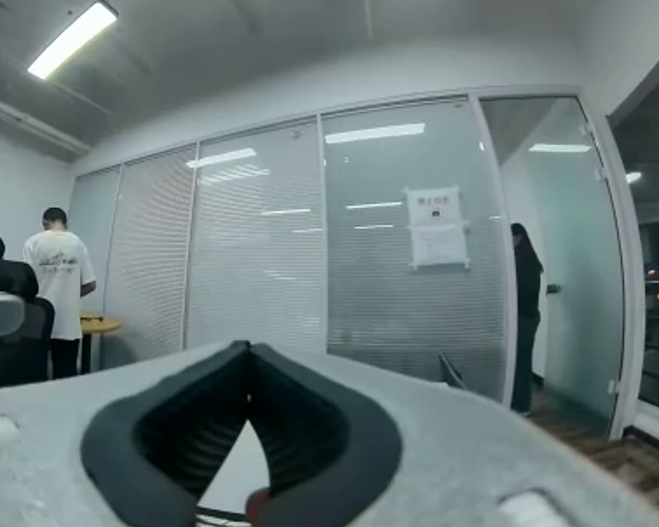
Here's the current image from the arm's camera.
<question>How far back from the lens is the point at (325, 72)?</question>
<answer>About 198.8 cm.</answer>
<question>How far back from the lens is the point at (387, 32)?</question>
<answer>About 190.7 cm.</answer>
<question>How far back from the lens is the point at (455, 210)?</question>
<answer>About 173.7 cm.</answer>
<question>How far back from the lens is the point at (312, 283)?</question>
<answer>About 184.5 cm.</answer>
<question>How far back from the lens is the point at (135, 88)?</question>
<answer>About 242.8 cm.</answer>
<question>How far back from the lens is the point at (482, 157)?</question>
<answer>About 172.8 cm.</answer>
